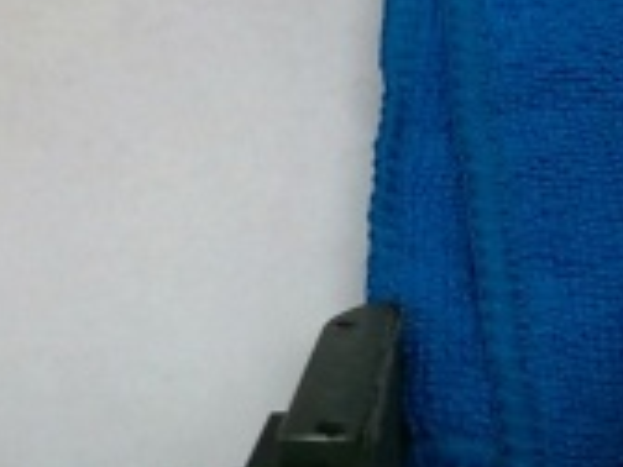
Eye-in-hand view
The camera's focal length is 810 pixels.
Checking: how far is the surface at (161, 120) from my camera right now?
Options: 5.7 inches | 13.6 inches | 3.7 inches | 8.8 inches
5.7 inches
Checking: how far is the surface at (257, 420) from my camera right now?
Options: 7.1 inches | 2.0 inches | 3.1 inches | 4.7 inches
4.7 inches
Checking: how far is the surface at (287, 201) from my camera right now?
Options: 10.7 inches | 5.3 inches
5.3 inches
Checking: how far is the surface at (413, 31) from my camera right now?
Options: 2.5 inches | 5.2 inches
5.2 inches
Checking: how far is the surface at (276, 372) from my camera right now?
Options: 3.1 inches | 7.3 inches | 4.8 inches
4.8 inches
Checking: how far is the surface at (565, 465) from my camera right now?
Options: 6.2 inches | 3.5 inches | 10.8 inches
3.5 inches
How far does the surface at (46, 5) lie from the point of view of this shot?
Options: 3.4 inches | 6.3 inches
6.3 inches
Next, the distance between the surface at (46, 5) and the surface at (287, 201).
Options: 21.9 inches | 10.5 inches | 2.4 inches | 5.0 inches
2.4 inches
